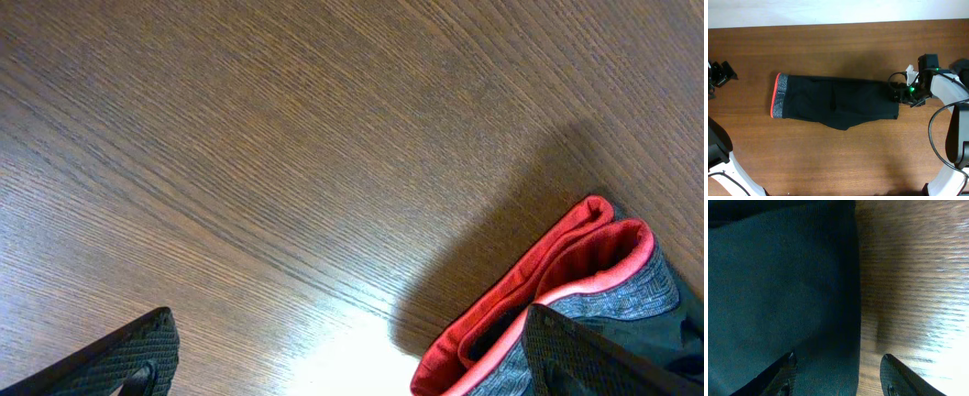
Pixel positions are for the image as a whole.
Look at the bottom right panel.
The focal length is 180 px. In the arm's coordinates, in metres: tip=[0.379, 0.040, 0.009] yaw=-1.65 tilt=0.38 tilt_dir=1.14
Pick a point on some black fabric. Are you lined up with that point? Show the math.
Black fabric: pixel (758, 292)
Where the gripper would land: (846, 348)
Gap right in the picture ≈ -0.060 m
Gap up in the picture ≈ 0.030 m
Picture right, in the arm's axes = (cos(yaw), sin(yaw)) = (cos(-1.65), sin(-1.65)) = (-0.079, -0.997)
Picture up, in the arm's axes = (-sin(yaw), cos(yaw)) = (0.997, -0.079)
Move = gap right × picture right + gap up × picture up = -0.060 × (-0.079, -0.997) + 0.030 × (0.997, -0.079) = (0.035, 0.057) m
Goal = tip + move = (0.379, 0.040) + (0.035, 0.057) = (0.414, 0.097) m
Distance to move = √(0.035² + 0.057²) = 0.067 m
Lined up (within 0.02 m)? 0.067 ≥ 0.02, so no
